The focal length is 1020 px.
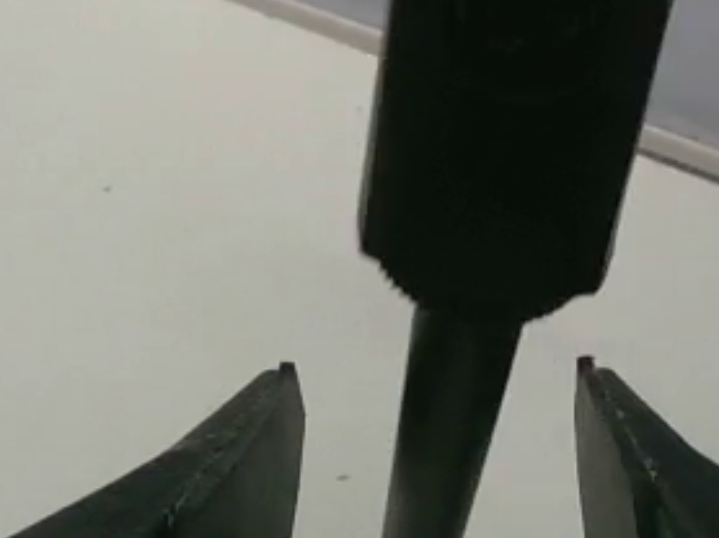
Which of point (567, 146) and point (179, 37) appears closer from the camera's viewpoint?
point (567, 146)

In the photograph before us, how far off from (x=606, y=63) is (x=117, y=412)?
30.0cm

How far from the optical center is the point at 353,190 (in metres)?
0.42

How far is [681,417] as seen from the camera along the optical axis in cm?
36.0

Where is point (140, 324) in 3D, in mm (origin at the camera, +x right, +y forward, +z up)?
(-76, 369, -20)

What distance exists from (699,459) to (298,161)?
332 mm

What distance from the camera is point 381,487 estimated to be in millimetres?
336

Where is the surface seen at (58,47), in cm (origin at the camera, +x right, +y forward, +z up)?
(-12.9, 45.4, 9.6)

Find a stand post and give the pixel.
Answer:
(422, 528)

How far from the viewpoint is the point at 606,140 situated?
73 millimetres

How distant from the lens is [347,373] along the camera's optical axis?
36.2 centimetres

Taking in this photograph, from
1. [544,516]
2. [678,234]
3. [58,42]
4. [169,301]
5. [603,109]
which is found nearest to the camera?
[603,109]

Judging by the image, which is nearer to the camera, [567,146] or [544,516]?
[567,146]

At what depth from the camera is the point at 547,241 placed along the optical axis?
0.08 meters

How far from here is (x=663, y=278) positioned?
40.0cm

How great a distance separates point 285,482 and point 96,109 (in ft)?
1.05

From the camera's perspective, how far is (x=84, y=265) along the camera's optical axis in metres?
0.38
